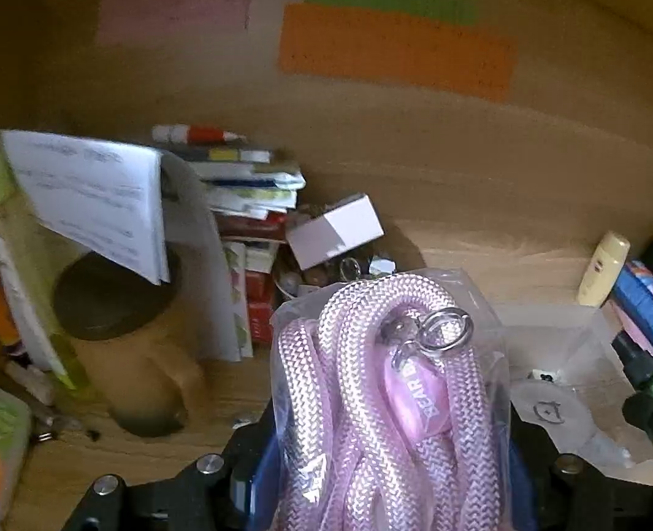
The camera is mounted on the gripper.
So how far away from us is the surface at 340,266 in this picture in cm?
Approx. 30.3cm.
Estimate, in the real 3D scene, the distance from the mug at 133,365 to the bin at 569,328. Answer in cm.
Approx. 33.6cm.
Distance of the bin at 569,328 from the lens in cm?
Approx. 27.9cm.
